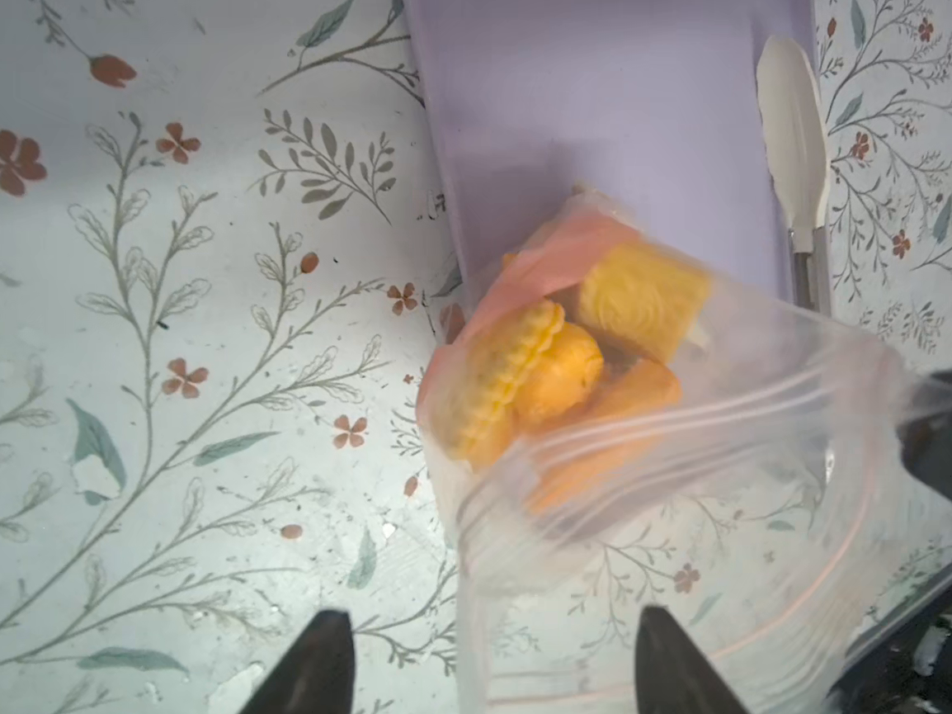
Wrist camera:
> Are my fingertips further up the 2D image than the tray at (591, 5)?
No.
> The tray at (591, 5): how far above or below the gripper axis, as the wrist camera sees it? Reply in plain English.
Approximately 95 millimetres up.
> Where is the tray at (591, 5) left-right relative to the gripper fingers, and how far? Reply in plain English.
About 37 millimetres to the right, I think.
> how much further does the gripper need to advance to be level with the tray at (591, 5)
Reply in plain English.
208 millimetres along the approach axis.
